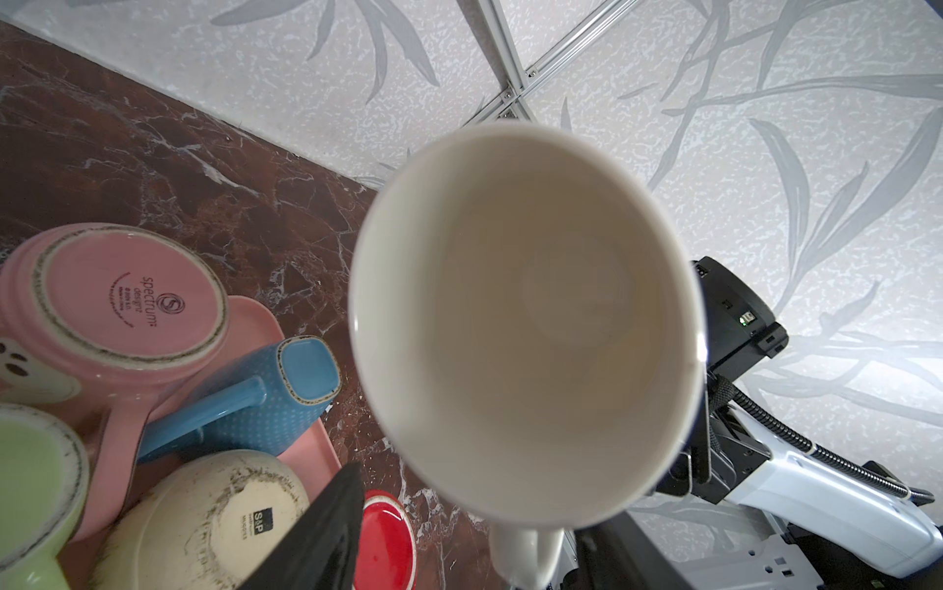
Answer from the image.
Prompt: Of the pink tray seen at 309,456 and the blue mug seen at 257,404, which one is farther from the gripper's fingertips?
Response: the pink tray

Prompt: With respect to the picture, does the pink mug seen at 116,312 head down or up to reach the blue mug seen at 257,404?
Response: down

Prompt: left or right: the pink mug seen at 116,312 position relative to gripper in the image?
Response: left

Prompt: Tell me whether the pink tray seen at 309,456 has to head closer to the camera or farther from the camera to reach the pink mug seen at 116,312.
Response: closer

